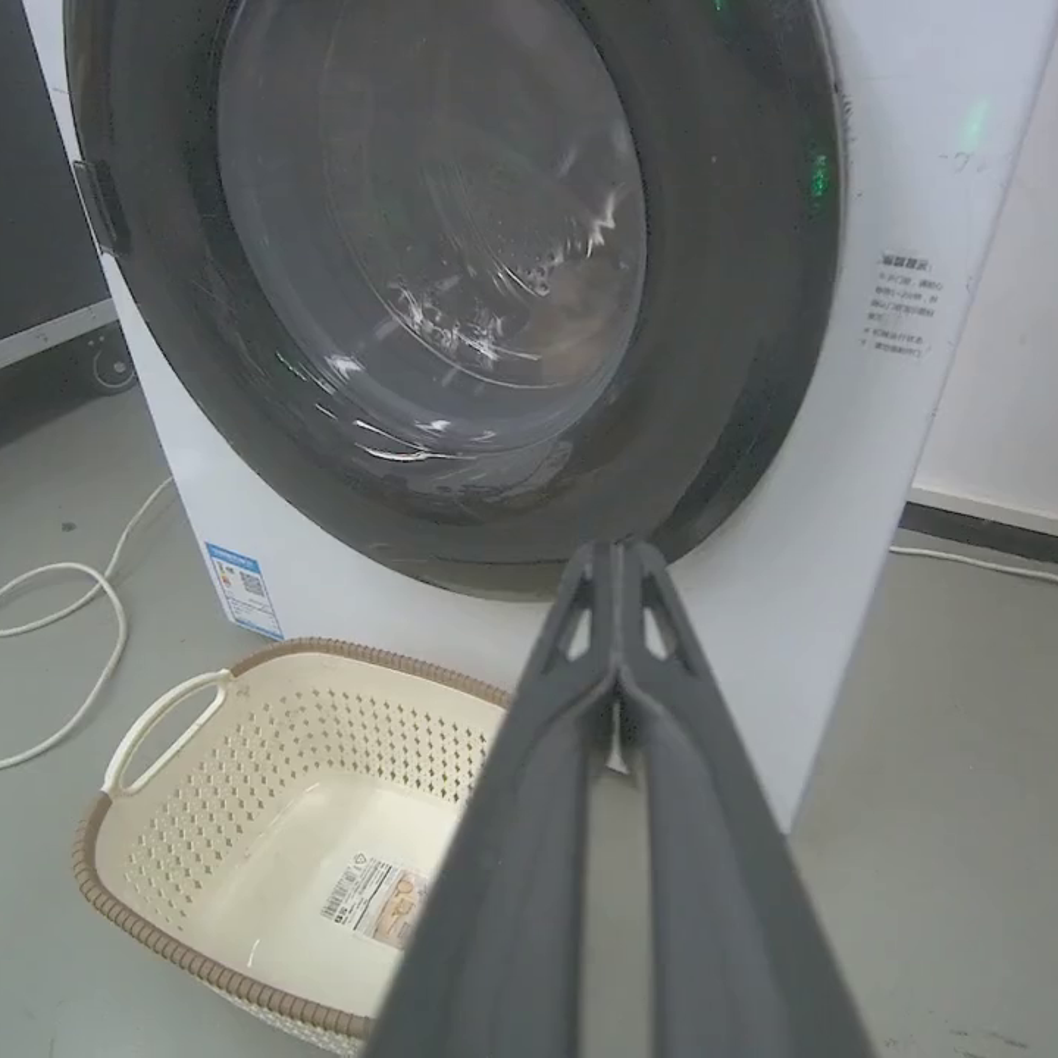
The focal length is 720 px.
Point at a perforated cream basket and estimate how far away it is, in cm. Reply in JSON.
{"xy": [259, 850], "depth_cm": 59.4}
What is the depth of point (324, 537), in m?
0.618
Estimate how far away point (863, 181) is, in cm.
31.8
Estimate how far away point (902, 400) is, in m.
0.361
